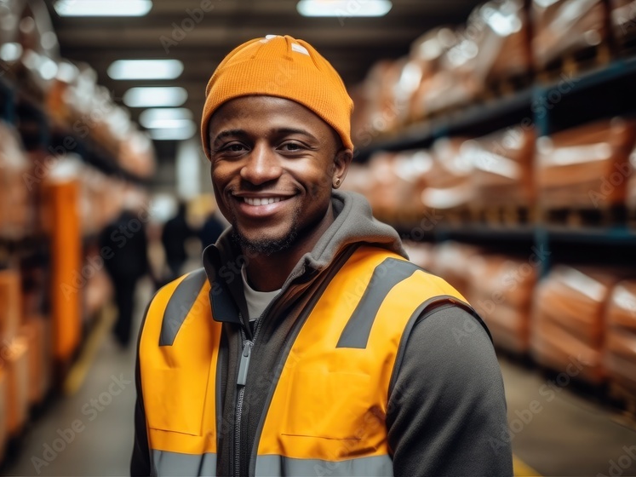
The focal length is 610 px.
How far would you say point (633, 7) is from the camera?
4.07 metres

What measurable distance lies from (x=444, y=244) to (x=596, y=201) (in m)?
3.24

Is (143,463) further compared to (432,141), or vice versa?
(432,141)

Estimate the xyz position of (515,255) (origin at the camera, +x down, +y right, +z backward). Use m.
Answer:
(0.18, 2.14, -6.73)

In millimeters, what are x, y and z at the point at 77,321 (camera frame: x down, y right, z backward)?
(996, -2883, -7257)

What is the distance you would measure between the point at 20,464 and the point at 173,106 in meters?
17.5

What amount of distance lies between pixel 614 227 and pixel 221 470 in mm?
3814

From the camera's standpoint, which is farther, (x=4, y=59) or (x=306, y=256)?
(x=4, y=59)

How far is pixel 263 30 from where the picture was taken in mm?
11736

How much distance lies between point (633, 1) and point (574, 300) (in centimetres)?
211

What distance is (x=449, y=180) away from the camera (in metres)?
6.90

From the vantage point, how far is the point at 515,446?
421cm

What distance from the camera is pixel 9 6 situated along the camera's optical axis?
436 centimetres

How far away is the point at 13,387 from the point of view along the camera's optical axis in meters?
4.43

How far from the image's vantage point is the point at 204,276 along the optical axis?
6.45ft

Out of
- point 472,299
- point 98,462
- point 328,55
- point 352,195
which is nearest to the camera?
point 352,195

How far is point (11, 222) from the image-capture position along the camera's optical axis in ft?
15.0

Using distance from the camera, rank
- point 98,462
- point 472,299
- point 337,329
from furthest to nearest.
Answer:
point 472,299, point 98,462, point 337,329

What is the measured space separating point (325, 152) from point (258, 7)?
31.0 ft

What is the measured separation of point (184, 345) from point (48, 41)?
5.62m

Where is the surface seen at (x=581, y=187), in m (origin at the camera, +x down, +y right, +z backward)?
(-0.38, 2.00, -4.71)

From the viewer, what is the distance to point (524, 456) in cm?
405

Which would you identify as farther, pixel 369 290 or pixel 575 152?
pixel 575 152
